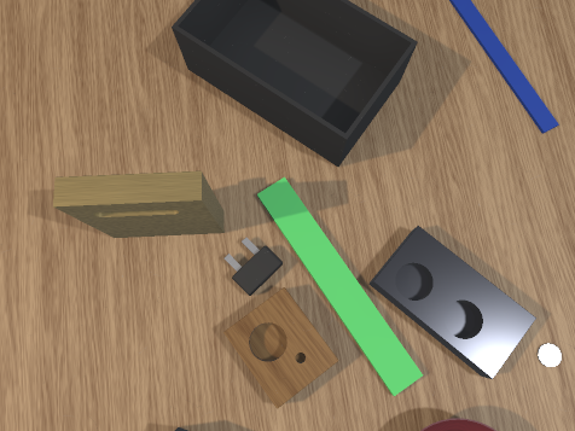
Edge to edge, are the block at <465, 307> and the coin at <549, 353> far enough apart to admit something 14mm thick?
yep
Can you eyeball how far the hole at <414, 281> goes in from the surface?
12mm
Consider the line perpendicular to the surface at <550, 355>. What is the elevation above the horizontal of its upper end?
90°
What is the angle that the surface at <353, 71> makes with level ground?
0°
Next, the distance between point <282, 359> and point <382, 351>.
89mm
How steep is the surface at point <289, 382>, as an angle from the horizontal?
0°
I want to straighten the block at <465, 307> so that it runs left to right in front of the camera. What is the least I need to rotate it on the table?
40°
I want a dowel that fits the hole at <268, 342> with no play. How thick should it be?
33mm
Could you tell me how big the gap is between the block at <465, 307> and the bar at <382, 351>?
8mm
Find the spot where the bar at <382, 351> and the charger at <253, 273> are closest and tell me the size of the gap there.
16mm
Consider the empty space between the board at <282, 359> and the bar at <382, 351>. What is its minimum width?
23mm
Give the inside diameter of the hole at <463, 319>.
33mm
